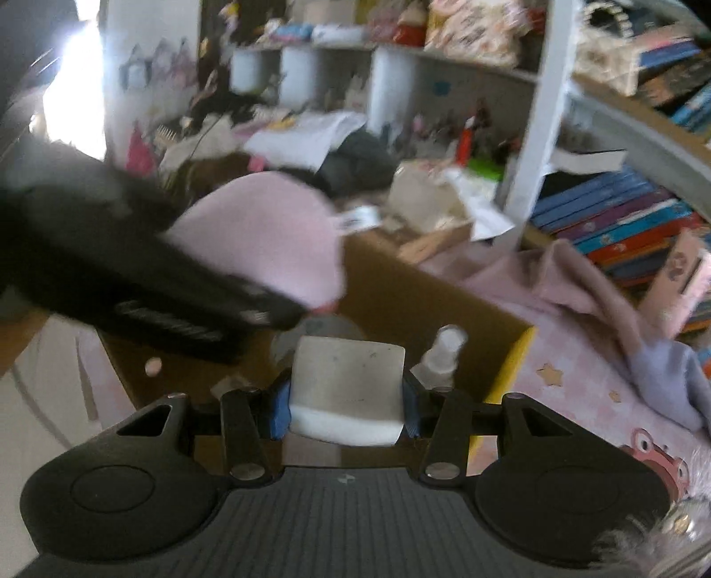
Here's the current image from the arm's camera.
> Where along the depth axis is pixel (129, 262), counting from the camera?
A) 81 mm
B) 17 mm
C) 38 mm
A) 81 mm
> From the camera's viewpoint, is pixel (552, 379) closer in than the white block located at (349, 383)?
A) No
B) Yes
A) No
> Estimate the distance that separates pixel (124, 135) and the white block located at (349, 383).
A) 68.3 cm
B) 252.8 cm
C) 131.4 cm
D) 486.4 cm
B) 252.8 cm
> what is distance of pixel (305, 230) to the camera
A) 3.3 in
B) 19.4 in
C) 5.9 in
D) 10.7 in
C) 5.9 in
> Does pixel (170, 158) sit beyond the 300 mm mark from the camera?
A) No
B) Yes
B) Yes
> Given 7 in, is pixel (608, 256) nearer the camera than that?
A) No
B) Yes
A) No
